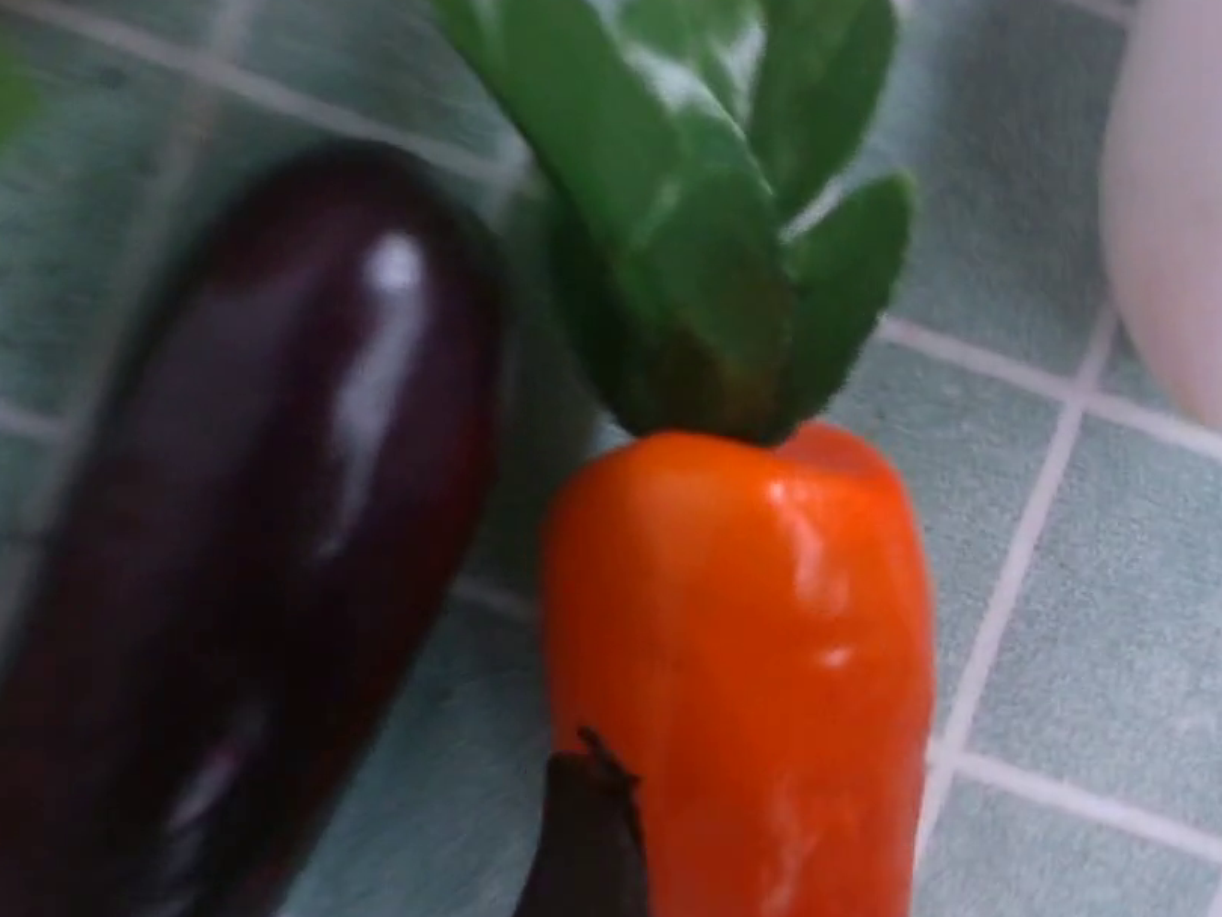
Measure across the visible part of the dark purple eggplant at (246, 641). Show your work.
Physical span ≈ 3.9 cm
Endpoints: (41, 560), (392, 699)
Span in the image = √((392 - 41)² + (699 - 560)²) = 378 px
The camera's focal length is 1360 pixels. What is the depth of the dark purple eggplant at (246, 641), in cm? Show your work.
Distance = focal length × physical span / span in the image = 1360 × 3.9 / 378 = 14.0 cm
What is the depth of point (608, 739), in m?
0.128
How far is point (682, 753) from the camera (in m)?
0.125
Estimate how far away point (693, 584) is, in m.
0.124
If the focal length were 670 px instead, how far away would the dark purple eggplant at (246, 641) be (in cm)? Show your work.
Distance = focal length × physical span / span in the image = 670 × 3.9 / 378 = 6.9 cm
